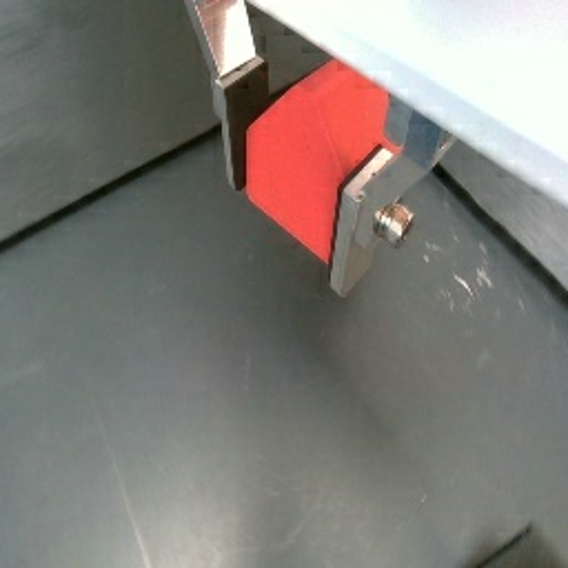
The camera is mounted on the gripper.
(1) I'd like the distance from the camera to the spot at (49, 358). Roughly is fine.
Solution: 0.19m or so.
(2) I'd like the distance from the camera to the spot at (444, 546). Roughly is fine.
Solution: 0.16m or so.
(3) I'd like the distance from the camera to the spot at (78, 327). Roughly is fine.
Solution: 0.20m or so.
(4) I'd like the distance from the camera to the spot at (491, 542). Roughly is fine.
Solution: 0.16m or so.
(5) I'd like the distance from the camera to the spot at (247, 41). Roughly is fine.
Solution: 0.13m or so.
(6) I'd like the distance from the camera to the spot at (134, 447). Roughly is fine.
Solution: 0.17m or so.
